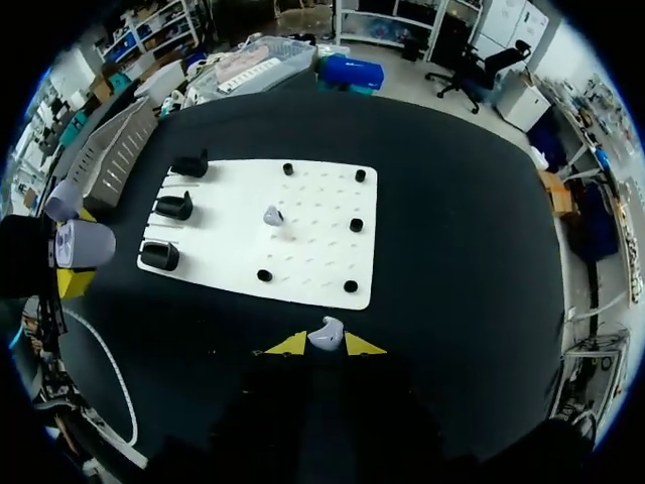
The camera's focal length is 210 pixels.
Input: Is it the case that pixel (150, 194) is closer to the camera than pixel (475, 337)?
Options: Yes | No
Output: No
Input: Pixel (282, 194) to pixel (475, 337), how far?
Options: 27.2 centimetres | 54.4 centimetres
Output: 27.2 centimetres
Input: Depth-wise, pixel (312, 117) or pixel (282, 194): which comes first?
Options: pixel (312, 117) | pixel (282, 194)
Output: pixel (282, 194)
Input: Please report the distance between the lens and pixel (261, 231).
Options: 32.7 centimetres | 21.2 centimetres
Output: 21.2 centimetres
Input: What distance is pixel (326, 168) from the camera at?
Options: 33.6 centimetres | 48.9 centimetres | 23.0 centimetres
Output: 23.0 centimetres
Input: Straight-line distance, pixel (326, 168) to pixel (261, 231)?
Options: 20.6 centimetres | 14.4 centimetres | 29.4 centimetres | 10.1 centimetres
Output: 10.1 centimetres
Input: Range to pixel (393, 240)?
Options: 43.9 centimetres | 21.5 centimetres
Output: 21.5 centimetres
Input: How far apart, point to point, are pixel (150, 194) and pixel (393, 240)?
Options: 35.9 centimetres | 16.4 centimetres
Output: 35.9 centimetres
